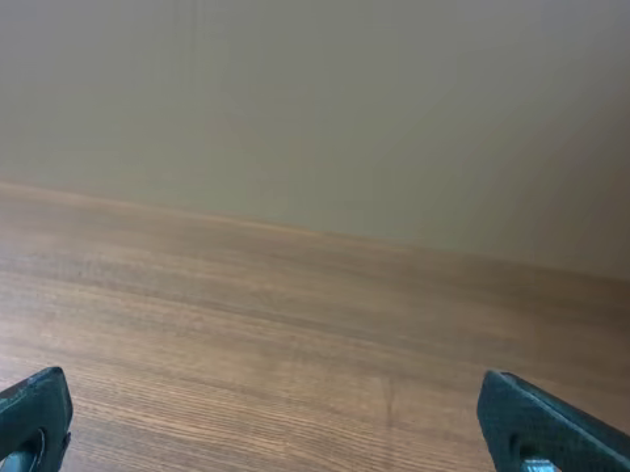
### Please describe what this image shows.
The image shows a bare, brown wood-grain surface in front of a plain greyish backdrop, with two dark gripper fingers visible at the lower corners.

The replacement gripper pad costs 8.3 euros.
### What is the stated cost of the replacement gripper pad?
8.3 euros

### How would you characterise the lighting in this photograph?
Rather dim, darker towards the right.

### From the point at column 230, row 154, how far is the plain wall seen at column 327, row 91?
Somewhere around 16.0 cm.

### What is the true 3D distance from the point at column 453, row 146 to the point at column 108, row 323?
Roughly 46.0 cm in a straight line.

